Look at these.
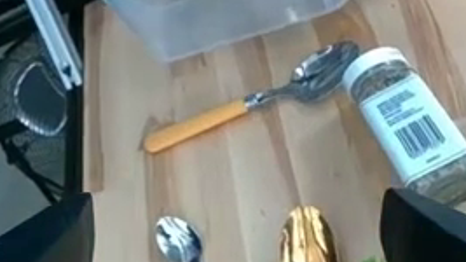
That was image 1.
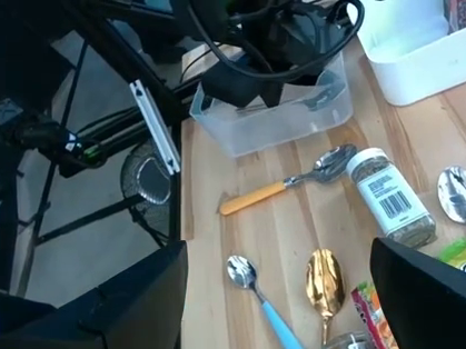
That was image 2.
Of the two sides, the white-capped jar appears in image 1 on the right.
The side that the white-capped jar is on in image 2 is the right.
